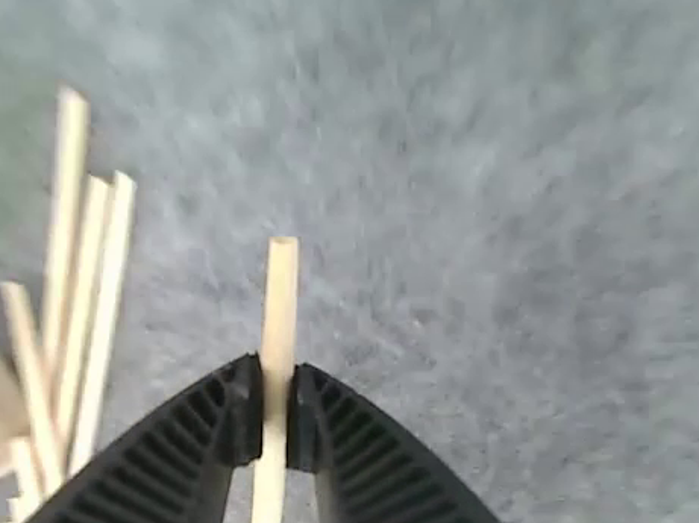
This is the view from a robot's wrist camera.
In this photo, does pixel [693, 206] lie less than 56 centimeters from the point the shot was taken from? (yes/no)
yes
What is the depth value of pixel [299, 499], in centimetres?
The depth is 24.2 centimeters.
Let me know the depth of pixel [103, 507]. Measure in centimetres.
Estimated at 8.8 centimeters.
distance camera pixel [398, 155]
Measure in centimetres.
That's 22.9 centimeters.
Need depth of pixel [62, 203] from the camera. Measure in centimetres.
It's roughly 23.8 centimeters from the lens.
